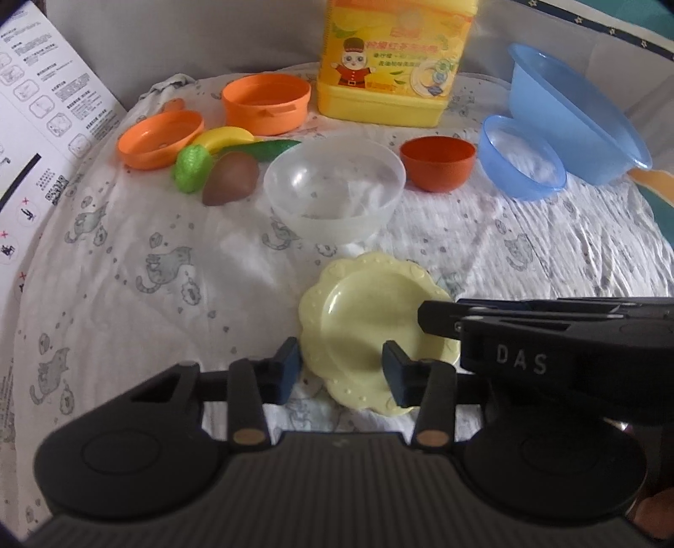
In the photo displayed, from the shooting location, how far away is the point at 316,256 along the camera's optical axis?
206 millimetres

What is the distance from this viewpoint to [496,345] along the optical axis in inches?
3.57

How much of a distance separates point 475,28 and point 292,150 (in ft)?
1.35

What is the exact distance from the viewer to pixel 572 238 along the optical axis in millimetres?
257

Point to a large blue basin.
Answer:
(577, 114)

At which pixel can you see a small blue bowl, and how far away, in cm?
(522,158), 31.8 cm

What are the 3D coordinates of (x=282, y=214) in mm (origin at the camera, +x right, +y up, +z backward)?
(-35, 34, -185)

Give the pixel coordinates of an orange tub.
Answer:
(266,101)

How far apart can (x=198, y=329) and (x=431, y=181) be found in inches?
8.05

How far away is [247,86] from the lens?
11.66 inches

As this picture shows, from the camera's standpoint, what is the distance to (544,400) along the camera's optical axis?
0.07 meters

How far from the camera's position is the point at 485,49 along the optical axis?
0.37m

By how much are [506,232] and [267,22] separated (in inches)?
15.98

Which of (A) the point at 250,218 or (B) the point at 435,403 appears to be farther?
(A) the point at 250,218

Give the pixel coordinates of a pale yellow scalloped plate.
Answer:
[362,312]

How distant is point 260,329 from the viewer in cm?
17.5

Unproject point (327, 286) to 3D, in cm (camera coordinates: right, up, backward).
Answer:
(-0.7, -0.8, -17.6)

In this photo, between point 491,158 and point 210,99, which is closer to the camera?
point 491,158

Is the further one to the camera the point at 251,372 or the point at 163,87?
the point at 163,87

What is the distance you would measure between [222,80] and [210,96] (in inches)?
1.91

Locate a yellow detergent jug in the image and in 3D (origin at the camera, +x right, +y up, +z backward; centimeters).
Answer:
[392, 63], at (5.2, 20.6, -26.0)

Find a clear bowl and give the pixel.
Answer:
[335, 186]

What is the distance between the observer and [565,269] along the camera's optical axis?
23.4 cm
